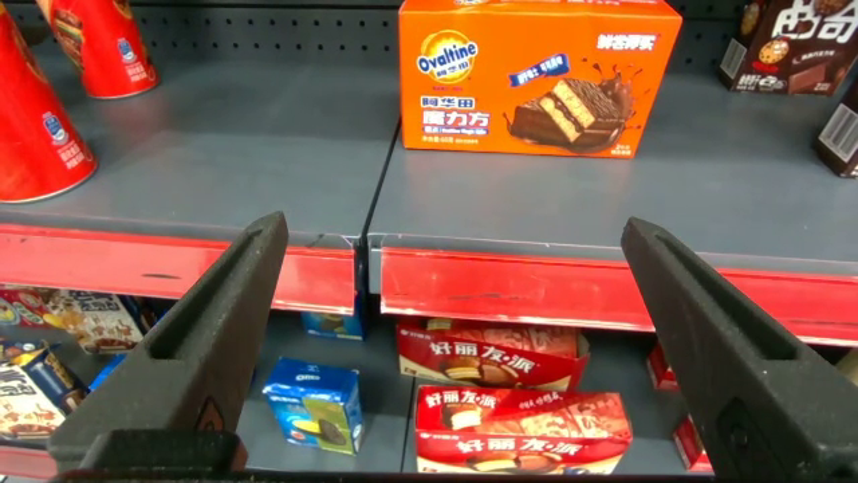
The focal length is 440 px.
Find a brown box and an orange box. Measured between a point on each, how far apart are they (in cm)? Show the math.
Brown box: at (791, 48), depth ≈ 37.4 cm
Orange box: at (538, 74), depth ≈ 28.1 cm
Difference in the image plane ≈ 24.5 cm
Depth difference = 37.4 - 28.1 = 9.3 cm
Total distance = √(difference in the image plane² + depth difference²) = √(24.5² + 9.3²) = 26.2 cm
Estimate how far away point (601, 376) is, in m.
0.61
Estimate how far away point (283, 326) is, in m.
0.67
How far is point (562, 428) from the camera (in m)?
0.46
